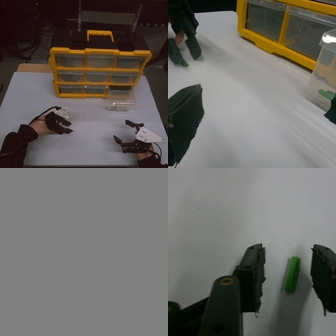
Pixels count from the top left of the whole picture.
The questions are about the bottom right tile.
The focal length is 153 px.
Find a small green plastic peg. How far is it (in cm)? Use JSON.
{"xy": [292, 274], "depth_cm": 10.9}
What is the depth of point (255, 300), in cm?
7.4
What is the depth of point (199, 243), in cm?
11.0
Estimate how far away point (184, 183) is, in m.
0.125
